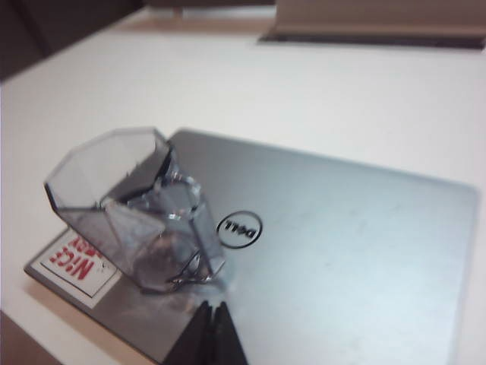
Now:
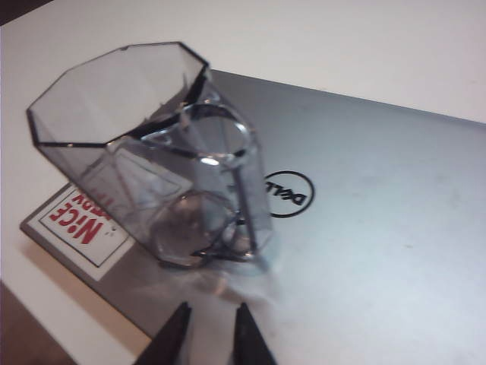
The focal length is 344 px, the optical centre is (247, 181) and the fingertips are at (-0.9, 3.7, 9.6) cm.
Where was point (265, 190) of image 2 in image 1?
[224, 228]
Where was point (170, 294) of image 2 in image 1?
[150, 314]
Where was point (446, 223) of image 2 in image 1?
[354, 246]
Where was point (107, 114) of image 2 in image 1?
[100, 180]
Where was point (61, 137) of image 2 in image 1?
[68, 202]
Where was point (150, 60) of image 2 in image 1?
[133, 141]
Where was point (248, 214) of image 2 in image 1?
[203, 249]
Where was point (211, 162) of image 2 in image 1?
[174, 217]
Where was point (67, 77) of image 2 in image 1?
[73, 161]
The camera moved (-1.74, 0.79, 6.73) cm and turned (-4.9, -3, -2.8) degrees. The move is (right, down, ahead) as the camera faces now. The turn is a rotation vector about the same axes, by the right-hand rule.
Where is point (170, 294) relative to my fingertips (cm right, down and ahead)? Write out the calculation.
Same point in image 1: (150, 314)
Lens distortion: small
Corrected for the turn = (150, 314) rotated by (4.9, 3, 2.8) degrees = (166, 275)
Parallax in y = 275 − 294 = -19 px
Pixels from centre = 275 − 181 = 94 px
Depth = (focal length × move down − pixels from centre × move ahead) ÷ parallax = (344 × 0.79 − 94 × 6.73) ÷ (-19) = (271.76 − 632.62) ÷ (-19) = -360.86 ÷ (-19) = 19.0 cm
Right of the camera = (x − centre x) × depth ÷ focal length = (170 − 247) × 19.0 ÷ 344 = -4.3 cm
Down from the camera = (y − centre y) × depth ÷ focal length = (294 − 181) × 19.0 ÷ 344 = 6.2 cm
From the fingertips = (right, down, depth) − fingertips = (-4.3, 6.2, 19.0) − (-0.9, 3.7, 9.6) = (-3.4, 2.5, 9.4) cm
If I closed now, would that point be between the fingertips? no
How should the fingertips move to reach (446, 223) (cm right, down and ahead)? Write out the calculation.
Same point in image 1: (354, 246)
Lens distortion: small
Corrected for the turn = (354, 246) rotated by (4.9, 3, 2.8) degrees = (370, 222)
Parallax in x = 370 − 446 = -76 px
Pixels from centre = 370 − 247 = 123 px
Depth = (focal length × move right − pixels from centre × move ahead) ÷ parallax = (344 × (-1.74) − 123 × 6.73) ÷ (-76) = (-598.56 − 827.79) ÷ (-76) = -1426.35 ÷ (-76) = 18.8 cm
Right of the camera = (x − centre x) × depth ÷ focal length = (446 − 247) × 18.8 ÷ 344 = 10.9 cm
Down from the camera = (y − centre y) × depth ÷ focal length = (223 − 181) × 18.8 ÷ 344 = 2.3 cm
From the fingertips = (right, down, depth) − fingertips = (10.9, 2.3, 18.8) − (-0.9, 3.7, 9.6) = (11.8, -1.4, 9.2) cm
If I closed now, would that point be between the fingertips? no
